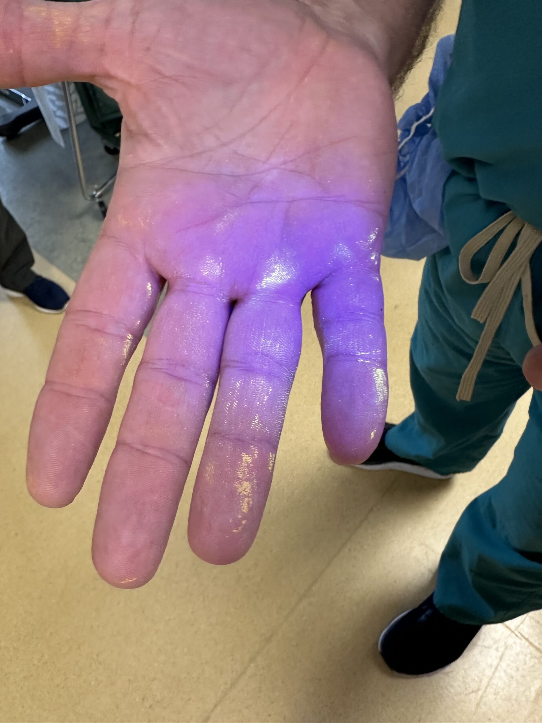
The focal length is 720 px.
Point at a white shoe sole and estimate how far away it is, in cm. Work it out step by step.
Location: (404, 469)
Edge pixels: (353, 464), (452, 476)
Apparent size = √((452 − 353)² + (476 − 464)²) = 100 px
True size ≈ 18.9 cm
Depth = focal length × true size ÷ apparent size = 720 × 18.9 ÷ 100 = 136.1 cm
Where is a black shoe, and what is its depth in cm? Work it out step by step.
Location: (424, 640)
Edge pixels: (378, 651), (480, 627)
Apparent size = √((480 − 378)² + (651 − 627)²) = 105 px
True size ≈ 17.1 cm
Depth = focal length × true size ÷ apparent size = 720 × 17.1 ÷ 105 = 117.3 cm
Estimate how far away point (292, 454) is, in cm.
140.2
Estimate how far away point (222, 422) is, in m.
0.704
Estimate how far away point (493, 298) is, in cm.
82.8
